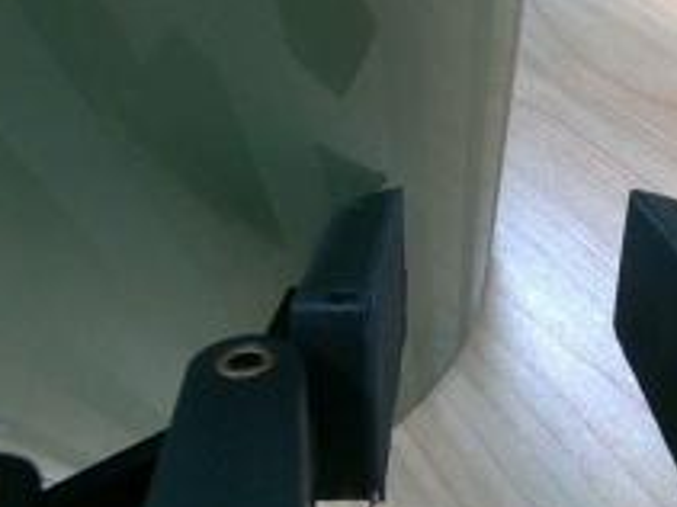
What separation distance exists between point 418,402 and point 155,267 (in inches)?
3.78

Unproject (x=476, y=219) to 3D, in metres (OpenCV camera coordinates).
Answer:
(0.032, -0.008, 0.157)

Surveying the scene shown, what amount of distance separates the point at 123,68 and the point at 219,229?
35 mm

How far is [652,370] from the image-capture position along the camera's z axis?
8.8cm

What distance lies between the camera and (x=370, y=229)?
90 millimetres

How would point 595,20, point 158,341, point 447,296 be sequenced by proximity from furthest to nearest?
point 595,20
point 447,296
point 158,341

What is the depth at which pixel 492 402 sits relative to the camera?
0.601ft

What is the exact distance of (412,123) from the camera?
0.374ft

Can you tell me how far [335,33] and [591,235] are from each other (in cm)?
13.9

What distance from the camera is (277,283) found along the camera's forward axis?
0.370 feet

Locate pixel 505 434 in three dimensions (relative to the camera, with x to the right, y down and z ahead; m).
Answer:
(0.043, 0.047, 0.178)

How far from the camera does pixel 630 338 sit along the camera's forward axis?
0.325 ft

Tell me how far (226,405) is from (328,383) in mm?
14

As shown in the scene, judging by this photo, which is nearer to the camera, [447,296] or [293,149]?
[293,149]

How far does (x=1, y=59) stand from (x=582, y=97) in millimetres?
207

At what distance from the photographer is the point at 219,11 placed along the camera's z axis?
84 mm

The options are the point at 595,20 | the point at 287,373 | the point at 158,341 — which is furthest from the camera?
the point at 595,20

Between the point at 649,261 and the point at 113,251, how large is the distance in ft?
0.25

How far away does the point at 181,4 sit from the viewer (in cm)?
8.1

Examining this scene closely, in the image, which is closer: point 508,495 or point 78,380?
point 78,380

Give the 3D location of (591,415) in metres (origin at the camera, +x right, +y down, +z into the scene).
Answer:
(0.066, 0.042, 0.176)

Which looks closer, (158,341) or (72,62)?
(72,62)

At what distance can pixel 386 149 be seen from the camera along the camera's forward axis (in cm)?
9.9
